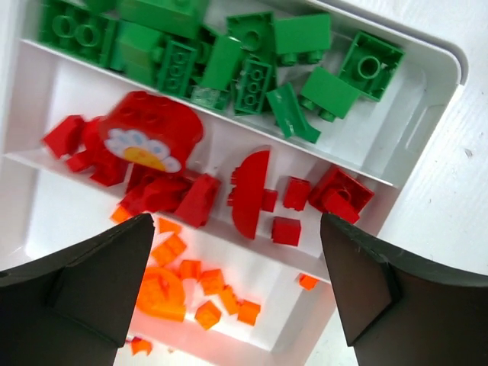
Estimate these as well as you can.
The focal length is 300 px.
Prompt: If the camera pans steadily, which direction, right or left, makes the white tray at x=53, y=206 drop out of view soonest?
Response: Right.

Prompt: If the wrist camera were remounted upside down, on which side of the green brick at x=371, y=61 would the gripper show up in its photos, right or left?
Response: Right.

Prompt: Suppose the image is mirrored so that its left and right trade places. Is the green brick at x=371, y=61 then on the left or right side?
Response: Left.

Prompt: Viewed upside down, would the green brick at x=371, y=61 look higher in the photo than the small orange lego at x=207, y=316?
Response: No.

